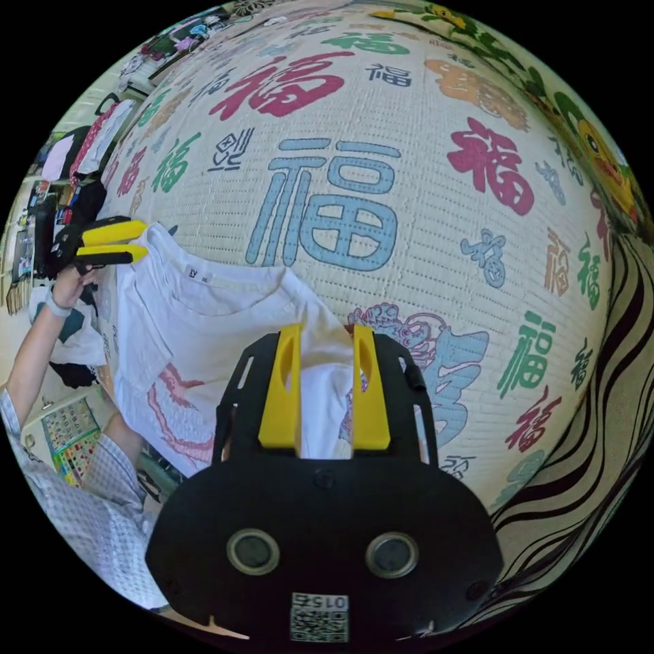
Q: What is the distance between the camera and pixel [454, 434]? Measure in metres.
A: Close to 0.168 metres.
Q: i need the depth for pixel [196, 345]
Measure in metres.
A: 0.196 metres, roughly.
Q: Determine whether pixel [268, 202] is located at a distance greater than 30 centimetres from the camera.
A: no
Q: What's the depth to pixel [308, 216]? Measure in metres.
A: About 0.149 metres from the camera.
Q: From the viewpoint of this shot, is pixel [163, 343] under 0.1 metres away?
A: no
